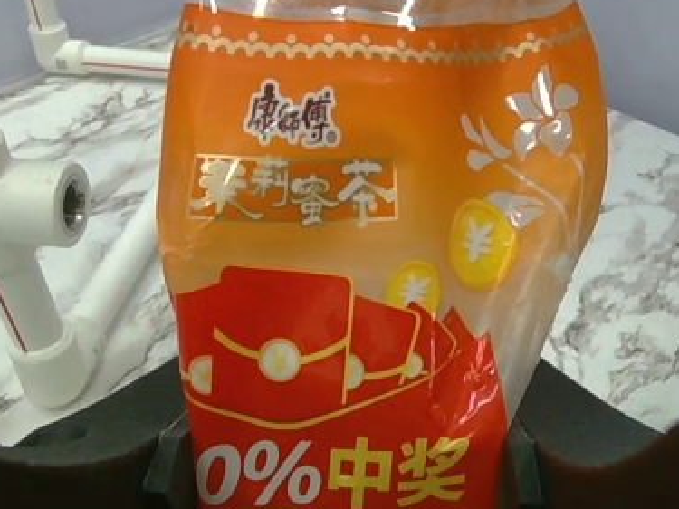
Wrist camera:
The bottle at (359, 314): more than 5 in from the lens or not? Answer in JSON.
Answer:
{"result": false}
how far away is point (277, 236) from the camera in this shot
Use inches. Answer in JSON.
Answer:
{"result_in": 2.9}
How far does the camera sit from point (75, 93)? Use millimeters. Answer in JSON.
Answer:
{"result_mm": 682}
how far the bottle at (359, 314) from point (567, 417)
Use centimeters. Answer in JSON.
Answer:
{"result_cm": 2.8}
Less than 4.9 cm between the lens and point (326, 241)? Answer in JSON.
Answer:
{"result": false}
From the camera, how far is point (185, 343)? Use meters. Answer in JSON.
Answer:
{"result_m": 0.077}
